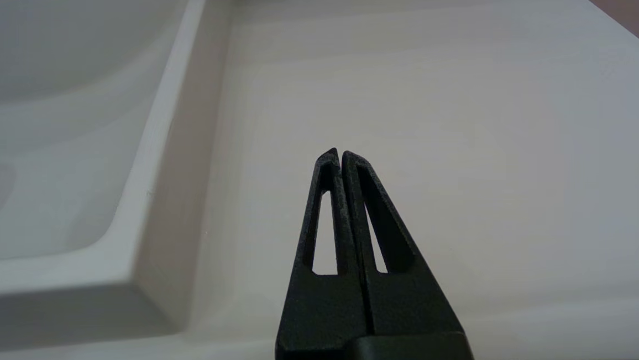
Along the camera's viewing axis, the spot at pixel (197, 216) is 222 millimetres out.
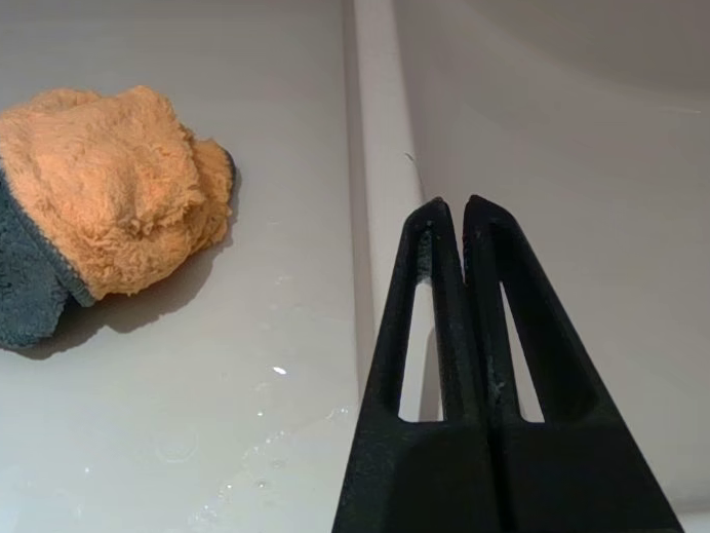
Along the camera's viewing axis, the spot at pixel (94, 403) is 215 millimetres out.
